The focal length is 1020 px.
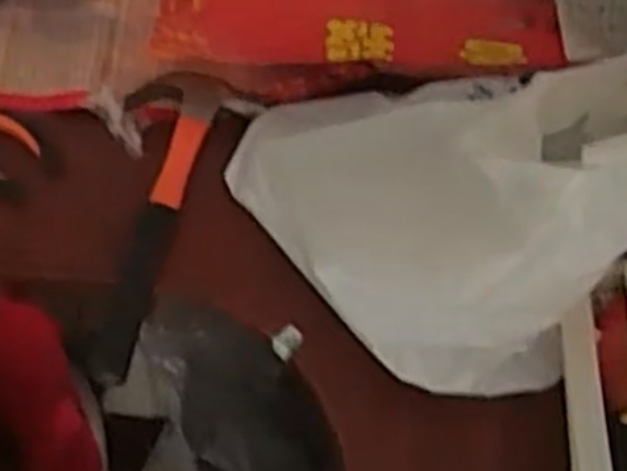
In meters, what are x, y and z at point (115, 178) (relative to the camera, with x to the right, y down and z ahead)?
(-0.142, -0.040, 0.722)

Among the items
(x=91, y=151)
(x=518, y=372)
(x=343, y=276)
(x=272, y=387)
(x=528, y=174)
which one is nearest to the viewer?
(x=528, y=174)

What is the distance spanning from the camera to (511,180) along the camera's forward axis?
19.03 inches

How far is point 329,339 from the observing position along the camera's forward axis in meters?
0.676

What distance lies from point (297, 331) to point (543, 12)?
0.332m

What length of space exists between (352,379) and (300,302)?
0.062 meters

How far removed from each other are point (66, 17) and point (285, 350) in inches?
11.99

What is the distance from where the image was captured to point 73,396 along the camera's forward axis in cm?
92.8

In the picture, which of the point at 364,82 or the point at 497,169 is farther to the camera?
the point at 364,82

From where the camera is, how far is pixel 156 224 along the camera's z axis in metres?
0.707

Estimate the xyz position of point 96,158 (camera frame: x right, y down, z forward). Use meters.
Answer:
(-0.155, -0.055, 0.725)

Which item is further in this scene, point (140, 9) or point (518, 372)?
point (140, 9)

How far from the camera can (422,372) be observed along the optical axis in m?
0.634

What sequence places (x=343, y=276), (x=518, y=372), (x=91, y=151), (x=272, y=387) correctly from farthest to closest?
1. (x=272, y=387)
2. (x=91, y=151)
3. (x=518, y=372)
4. (x=343, y=276)

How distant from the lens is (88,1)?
765 mm

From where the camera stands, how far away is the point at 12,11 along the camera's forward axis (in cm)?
76.5

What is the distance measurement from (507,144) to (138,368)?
2.200ft

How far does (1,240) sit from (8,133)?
7.8 centimetres

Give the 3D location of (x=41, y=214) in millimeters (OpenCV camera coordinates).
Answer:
(-193, -15, 715)

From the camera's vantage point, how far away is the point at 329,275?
58.5 cm

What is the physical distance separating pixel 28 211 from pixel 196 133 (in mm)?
132

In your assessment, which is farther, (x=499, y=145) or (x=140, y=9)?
(x=140, y=9)

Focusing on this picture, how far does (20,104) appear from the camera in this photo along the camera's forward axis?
732mm
